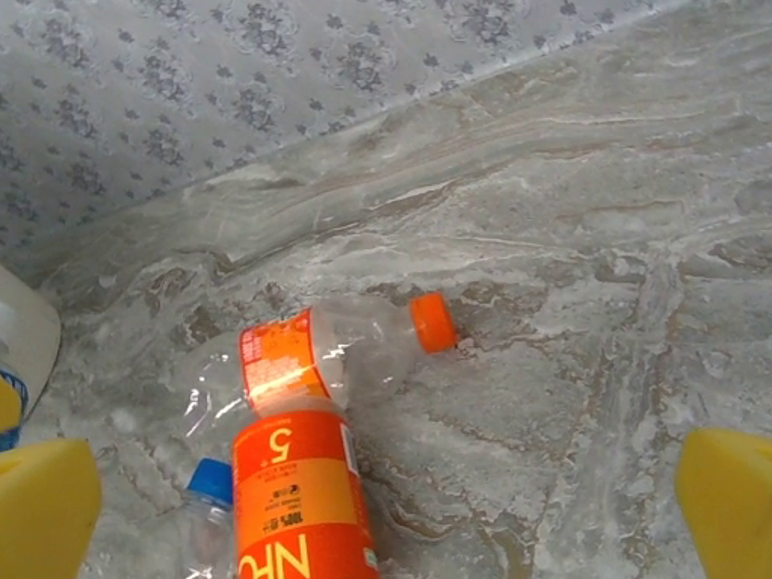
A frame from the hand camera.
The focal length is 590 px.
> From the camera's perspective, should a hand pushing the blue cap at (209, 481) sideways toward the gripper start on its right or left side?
left
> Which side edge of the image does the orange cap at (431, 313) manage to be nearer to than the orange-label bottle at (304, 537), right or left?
right
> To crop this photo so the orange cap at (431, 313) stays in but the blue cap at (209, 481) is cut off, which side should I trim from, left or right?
left
